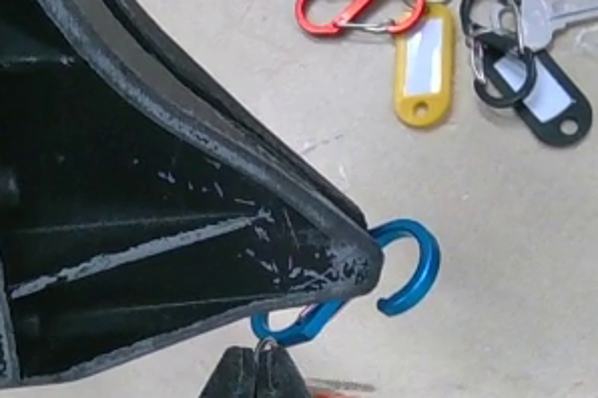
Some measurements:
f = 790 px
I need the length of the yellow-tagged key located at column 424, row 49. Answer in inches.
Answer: 1.8
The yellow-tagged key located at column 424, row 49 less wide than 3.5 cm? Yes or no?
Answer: yes
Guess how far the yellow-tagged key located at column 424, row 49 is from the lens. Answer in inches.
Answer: 11.8
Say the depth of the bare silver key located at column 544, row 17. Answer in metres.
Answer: 0.289
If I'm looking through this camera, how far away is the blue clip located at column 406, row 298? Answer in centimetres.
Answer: 16.5
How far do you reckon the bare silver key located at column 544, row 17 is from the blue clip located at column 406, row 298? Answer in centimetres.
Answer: 17.6
